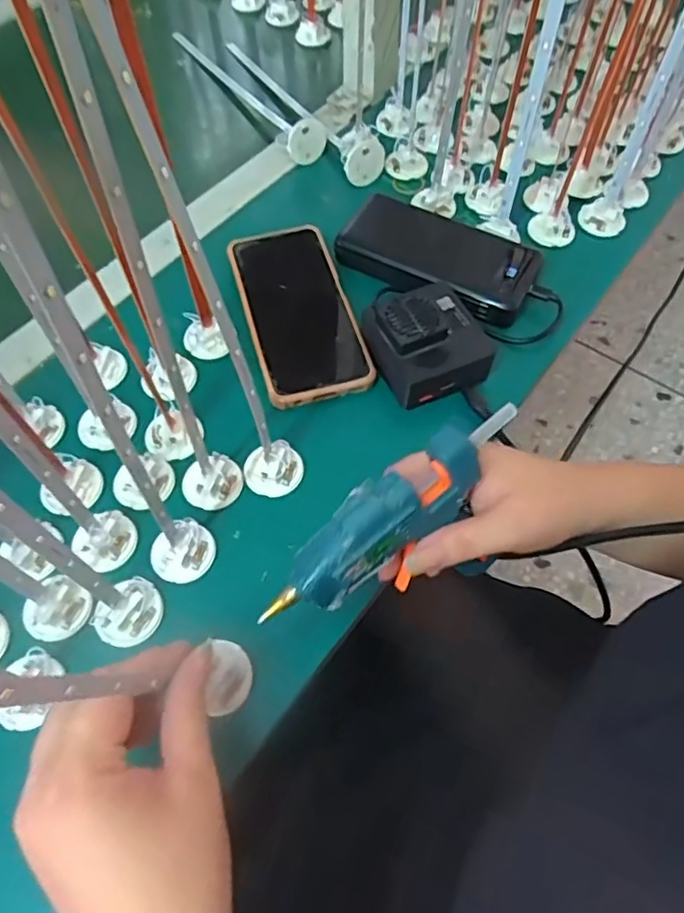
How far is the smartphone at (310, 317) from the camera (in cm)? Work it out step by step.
Opposite edges: (275, 231), (324, 400)
Actual size parallel to the image plane: about 13.5 cm
Size in the image = sqrt((324 - 275)^2 + (400 - 231)^2) = 176 px
Focal length: about 620 px
Distance = focal length * actual size / size in the image = 620 * 13.5 / 176 = 47.6 cm
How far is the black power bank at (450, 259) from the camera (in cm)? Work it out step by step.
Opposite edges: (349, 223), (527, 294)
Actual size parallel to the image plane: about 15.5 cm
Size in the image = sqrt((527 - 349)^2 + (294 - 223)^2) = 192 px
Distance = focal length * actual size / size in the image = 620 * 15.5 / 192 = 50.1 cm
